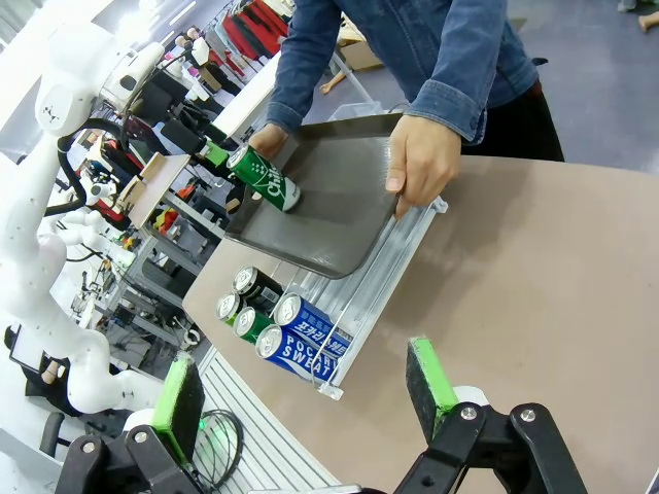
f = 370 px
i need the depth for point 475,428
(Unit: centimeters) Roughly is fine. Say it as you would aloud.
Nine centimetres
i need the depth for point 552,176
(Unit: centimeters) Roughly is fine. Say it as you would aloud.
Fifty-two centimetres
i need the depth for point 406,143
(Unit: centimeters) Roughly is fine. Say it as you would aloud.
Forty-five centimetres
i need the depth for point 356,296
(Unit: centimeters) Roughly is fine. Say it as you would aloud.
Sixty-four centimetres
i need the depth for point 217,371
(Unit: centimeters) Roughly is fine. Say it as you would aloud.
One hundred three centimetres
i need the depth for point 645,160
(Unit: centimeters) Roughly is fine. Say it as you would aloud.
One hundred twenty-two centimetres
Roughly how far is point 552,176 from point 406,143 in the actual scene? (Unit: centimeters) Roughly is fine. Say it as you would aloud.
Twenty-seven centimetres
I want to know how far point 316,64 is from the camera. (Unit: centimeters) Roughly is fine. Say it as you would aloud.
Seventy-six centimetres
